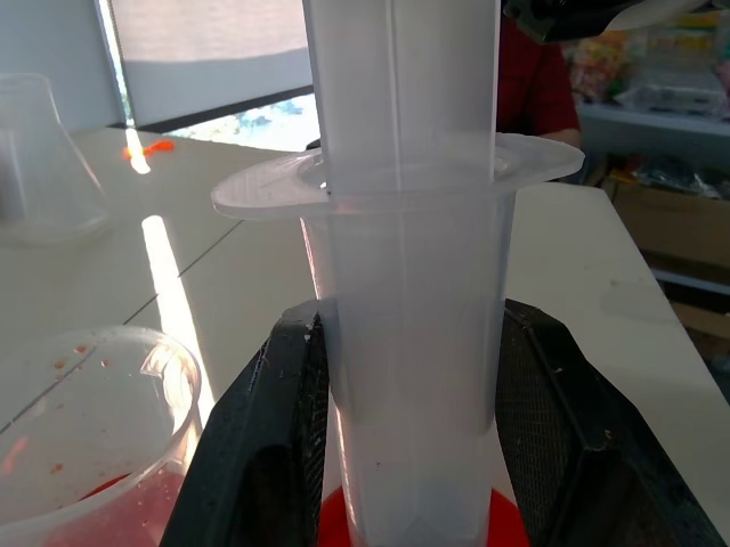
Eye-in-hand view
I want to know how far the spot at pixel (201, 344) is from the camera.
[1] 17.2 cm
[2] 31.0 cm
2
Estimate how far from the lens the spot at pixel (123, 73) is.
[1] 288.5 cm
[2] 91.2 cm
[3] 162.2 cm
2
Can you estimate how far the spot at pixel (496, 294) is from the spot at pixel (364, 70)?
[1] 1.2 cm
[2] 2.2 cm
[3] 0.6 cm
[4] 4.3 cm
4
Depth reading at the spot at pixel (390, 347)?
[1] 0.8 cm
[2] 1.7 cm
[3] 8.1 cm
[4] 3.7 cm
3
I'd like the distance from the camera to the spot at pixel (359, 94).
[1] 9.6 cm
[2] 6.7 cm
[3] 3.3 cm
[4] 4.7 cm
2
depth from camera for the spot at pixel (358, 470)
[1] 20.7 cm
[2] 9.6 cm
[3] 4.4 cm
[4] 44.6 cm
2
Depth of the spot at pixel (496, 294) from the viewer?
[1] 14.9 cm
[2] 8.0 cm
2
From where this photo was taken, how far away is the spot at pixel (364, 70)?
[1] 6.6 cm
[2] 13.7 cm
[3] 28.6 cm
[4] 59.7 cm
1
